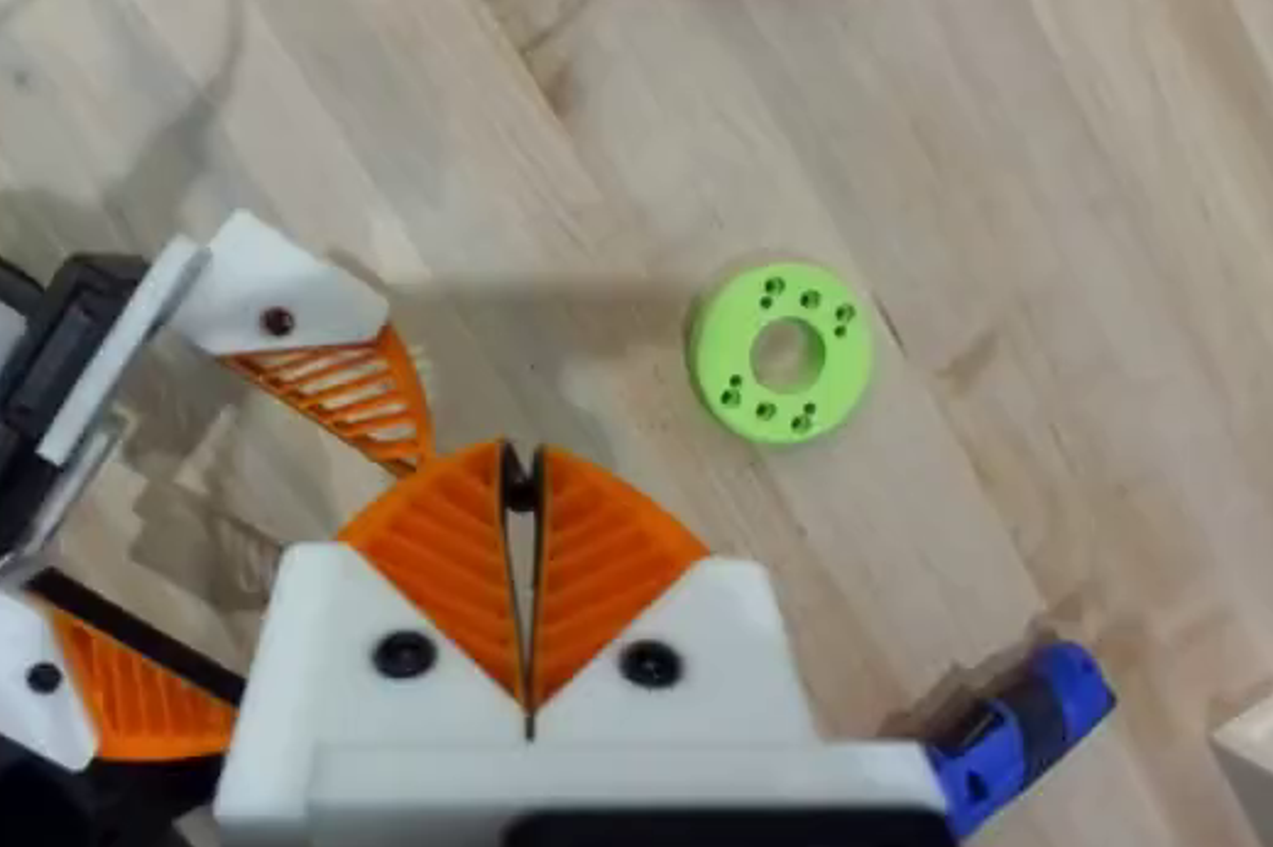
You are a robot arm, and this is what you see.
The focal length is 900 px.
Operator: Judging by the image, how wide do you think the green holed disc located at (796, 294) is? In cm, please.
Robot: It's about 8.9 cm across.
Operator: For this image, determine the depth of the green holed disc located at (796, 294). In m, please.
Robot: About 0.428 m from the camera.
